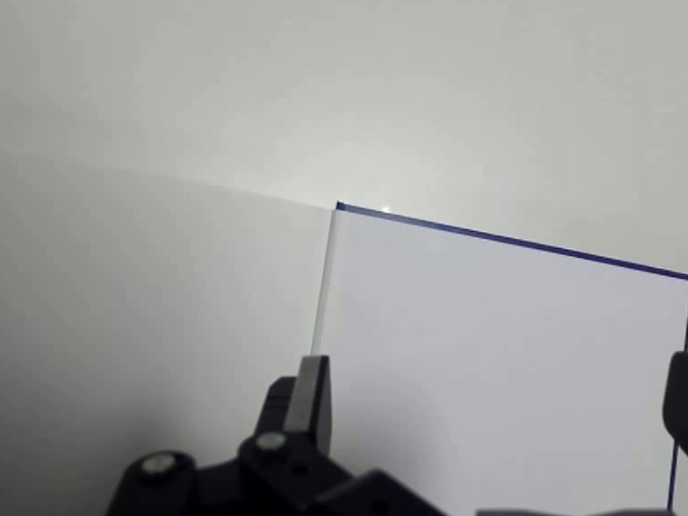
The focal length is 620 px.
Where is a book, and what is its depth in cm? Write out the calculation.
Location: (511, 317)
Edges: (474, 512), (524, 241)
Size in the image = √((524 − 474)² + (512 − 241)²) = 276 px
Physical size ≈ 15.4 cm
Distance from the camera = focal length × physical size / size in the image = 620 × 15.4 / 276 = 34.6 cm
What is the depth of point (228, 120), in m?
0.31
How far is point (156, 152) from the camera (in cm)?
30.4
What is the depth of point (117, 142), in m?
0.30
